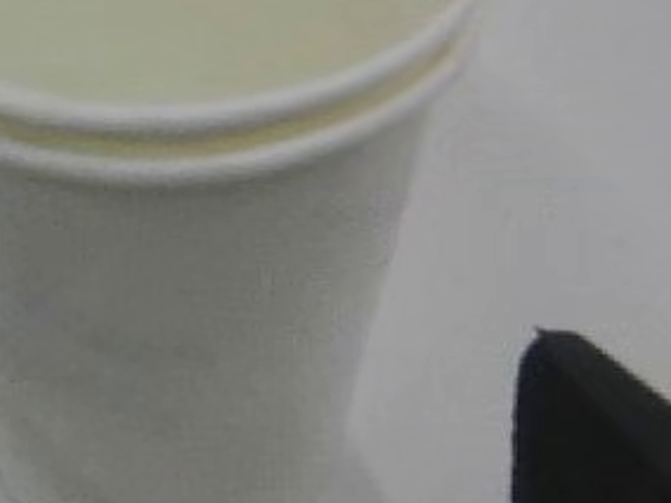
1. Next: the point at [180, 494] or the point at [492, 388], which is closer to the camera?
the point at [180, 494]
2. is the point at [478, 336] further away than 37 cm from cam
no
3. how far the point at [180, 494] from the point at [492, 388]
roughly 5.5 cm
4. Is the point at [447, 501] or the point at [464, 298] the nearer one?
the point at [447, 501]
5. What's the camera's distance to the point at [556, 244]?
roughly 21.0 cm
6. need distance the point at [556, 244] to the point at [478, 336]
roughly 2.6 cm
